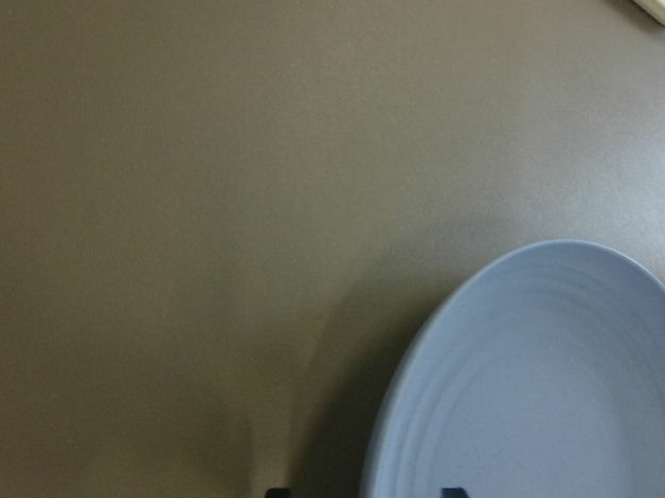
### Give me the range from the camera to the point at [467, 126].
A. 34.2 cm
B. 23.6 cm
B.

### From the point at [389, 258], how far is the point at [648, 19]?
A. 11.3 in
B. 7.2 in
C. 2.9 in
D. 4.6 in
A.

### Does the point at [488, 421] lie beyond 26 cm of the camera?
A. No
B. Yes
A.

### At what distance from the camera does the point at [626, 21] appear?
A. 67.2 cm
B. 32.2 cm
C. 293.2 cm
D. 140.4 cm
B.

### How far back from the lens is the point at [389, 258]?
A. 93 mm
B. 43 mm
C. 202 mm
C.

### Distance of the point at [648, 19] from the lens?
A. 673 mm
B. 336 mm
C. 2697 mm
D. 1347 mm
B.

